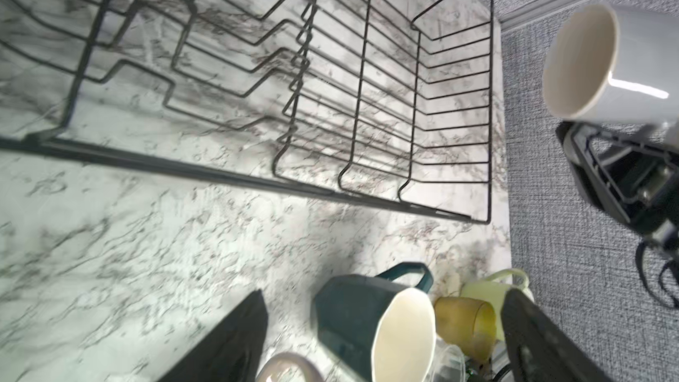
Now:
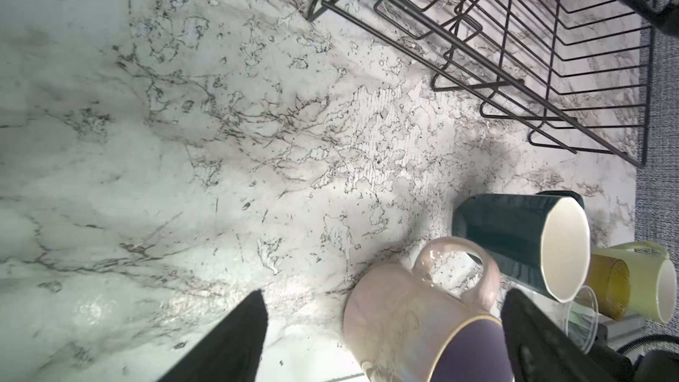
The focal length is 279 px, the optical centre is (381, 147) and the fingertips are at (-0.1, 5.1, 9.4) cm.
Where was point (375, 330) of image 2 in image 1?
out of view
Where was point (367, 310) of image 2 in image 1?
out of view
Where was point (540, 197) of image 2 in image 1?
[383, 286]
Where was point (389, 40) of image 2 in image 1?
[207, 128]
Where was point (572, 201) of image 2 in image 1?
[410, 292]
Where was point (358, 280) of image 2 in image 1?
out of view
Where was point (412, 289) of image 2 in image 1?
out of view
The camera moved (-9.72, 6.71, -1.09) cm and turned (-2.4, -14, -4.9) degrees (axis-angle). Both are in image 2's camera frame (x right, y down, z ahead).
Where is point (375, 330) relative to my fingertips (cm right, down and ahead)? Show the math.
Match in image 1: out of view, so can't triangulate
Depth ≈ 20.9 cm
Right of the camera ≈ -0.5 cm
Down from the camera ≈ 12.8 cm
Offset = (right, down, depth) - fingertips = (-0.5, 12.8, 20.9) - (-0.1, 5.1, 9.4) = (-0.4, 7.7, 11.5) cm
Between the fingers? no
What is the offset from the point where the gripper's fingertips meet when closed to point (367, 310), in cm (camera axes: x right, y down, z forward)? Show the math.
Match in image 1: out of view, so can't triangulate
Depth ≈ 22.7 cm
Right of the camera ≈ -1.2 cm
Down from the camera ≈ 12.4 cm
Offset = (right, down, depth) - fingertips = (-1.2, 12.4, 22.7) - (-0.1, 5.1, 9.4) = (-1.1, 7.3, 13.3) cm
Between the fingers? no
